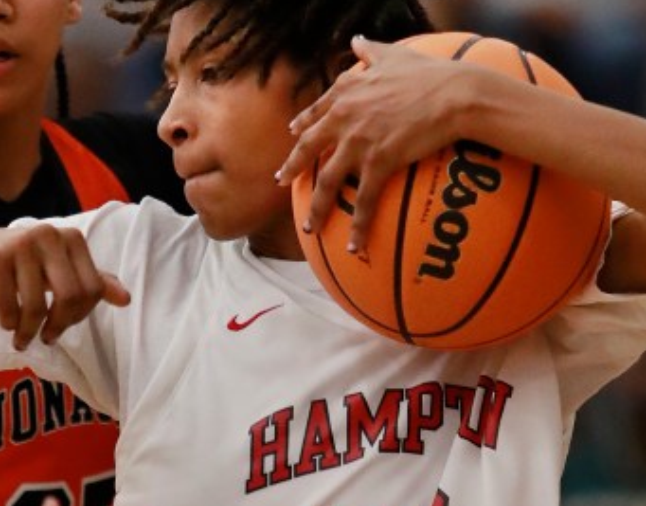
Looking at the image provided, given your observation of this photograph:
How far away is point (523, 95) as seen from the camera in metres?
5.96

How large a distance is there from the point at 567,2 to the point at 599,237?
10260mm

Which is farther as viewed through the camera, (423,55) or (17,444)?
(17,444)

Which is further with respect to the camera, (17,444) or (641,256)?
(17,444)

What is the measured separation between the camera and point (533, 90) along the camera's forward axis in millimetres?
5989

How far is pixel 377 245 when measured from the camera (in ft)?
19.8

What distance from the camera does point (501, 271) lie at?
6.03 m

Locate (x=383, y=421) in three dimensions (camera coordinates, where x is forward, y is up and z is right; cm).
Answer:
(638, -25, 9)

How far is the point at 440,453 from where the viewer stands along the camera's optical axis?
20.9 feet

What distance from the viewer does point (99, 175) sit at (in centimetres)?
811

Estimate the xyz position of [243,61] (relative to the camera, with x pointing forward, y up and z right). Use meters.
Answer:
(6.45, 0.29, -0.12)

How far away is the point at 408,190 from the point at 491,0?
10.4 metres

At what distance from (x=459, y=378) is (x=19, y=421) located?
1.30m

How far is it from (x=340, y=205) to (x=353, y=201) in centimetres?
5

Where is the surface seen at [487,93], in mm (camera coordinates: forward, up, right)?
(5935, 223, 231)

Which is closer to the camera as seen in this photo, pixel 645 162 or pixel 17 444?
pixel 645 162

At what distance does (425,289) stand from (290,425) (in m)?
0.48

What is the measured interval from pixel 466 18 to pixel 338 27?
29.6ft

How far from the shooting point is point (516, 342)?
6469mm

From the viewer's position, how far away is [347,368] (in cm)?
647

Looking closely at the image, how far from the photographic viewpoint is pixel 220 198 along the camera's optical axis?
648 centimetres
